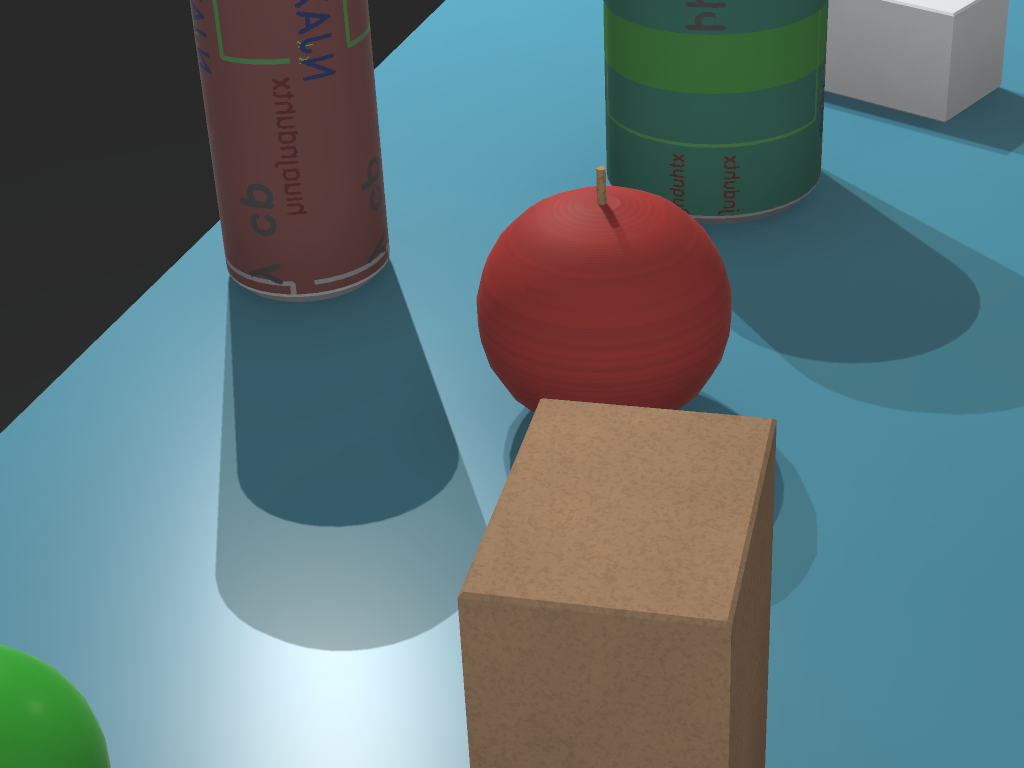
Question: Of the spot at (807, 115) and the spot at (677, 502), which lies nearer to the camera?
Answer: The spot at (677, 502)

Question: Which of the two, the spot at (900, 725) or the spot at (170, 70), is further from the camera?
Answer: The spot at (170, 70)

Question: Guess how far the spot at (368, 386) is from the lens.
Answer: 55.7 centimetres

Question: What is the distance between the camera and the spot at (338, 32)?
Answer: 56.0 centimetres

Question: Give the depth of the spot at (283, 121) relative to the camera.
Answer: 56.6 centimetres

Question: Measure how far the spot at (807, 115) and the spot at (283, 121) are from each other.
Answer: 17.6 centimetres

